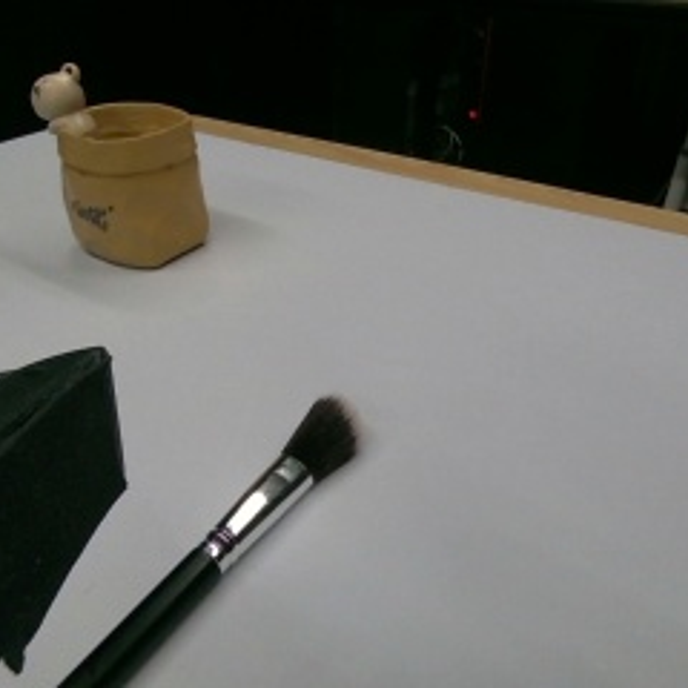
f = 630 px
Query: Is the tan pot @ (133, 182) closer to the right or left edge of the photo?
Result: left
Query: If the goal is to get the tan pot @ (133, 182) nearer the photo's vertical midline, should I tap its left or right side?
Result: left
